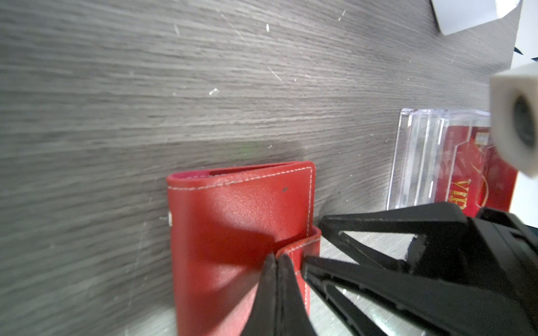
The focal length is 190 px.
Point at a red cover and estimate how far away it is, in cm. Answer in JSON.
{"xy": [241, 210], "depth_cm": 7.6}
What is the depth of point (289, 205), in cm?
9.0
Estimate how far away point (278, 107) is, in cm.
10.1
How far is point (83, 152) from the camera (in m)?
0.063
